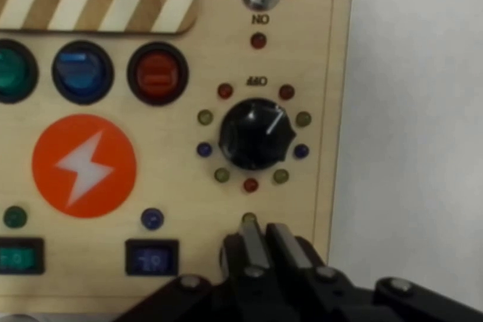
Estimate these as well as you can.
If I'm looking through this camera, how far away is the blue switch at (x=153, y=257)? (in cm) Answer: 17.1 centimetres
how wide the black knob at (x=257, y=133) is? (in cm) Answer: 2.5 centimetres
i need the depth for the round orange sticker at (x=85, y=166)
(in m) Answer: 0.165 metres
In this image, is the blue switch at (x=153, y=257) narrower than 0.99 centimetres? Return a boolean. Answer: false
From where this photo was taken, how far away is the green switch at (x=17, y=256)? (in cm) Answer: 17.0 centimetres
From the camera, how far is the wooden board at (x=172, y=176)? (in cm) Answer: 16.6 centimetres
